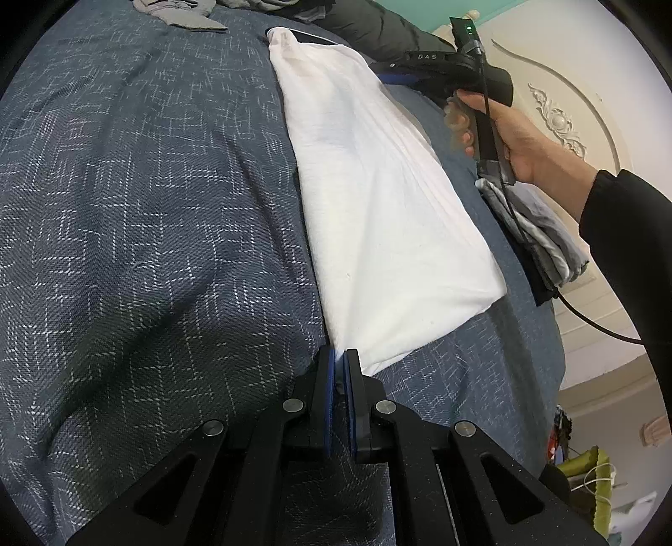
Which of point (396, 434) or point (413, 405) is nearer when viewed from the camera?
point (396, 434)

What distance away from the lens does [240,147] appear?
11.5cm

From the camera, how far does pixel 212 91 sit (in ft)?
0.384

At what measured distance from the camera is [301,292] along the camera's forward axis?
0.115 meters

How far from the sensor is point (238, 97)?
12.9cm

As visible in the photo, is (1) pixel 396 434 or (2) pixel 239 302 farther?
(2) pixel 239 302

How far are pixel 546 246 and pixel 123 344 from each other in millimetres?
650

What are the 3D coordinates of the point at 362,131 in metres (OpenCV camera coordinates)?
(0.020, -0.124, 0.180)

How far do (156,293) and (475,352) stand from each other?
9.74 inches

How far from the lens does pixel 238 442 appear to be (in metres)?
0.064

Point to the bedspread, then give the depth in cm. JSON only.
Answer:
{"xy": [125, 234], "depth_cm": 7.0}

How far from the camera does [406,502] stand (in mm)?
41

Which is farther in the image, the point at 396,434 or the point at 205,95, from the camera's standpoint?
the point at 205,95

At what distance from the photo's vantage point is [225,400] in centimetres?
8.2

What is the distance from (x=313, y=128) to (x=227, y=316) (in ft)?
0.426

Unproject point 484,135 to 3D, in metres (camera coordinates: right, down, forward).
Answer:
(0.162, -0.165, 0.215)

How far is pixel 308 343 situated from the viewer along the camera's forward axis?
110 millimetres

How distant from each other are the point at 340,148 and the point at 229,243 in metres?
0.101
